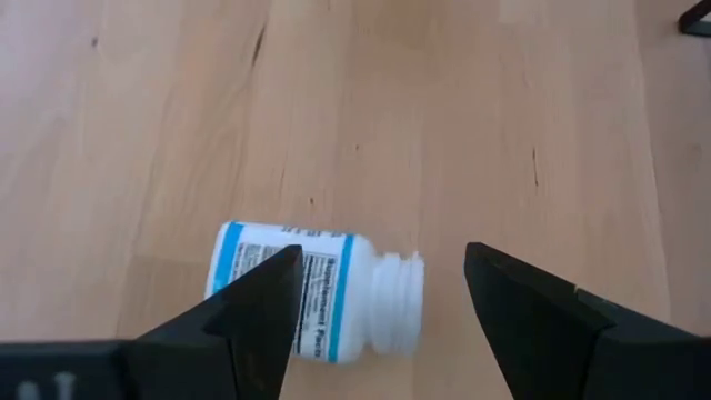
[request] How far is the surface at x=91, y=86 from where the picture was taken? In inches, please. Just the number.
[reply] 7.5
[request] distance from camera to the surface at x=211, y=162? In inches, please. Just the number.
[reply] 7.4
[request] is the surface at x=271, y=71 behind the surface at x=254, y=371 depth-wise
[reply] Yes
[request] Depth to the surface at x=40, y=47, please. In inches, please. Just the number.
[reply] 7.6
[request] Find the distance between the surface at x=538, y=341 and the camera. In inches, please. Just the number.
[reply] 2.9
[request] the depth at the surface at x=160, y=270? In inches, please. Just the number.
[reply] 6.8
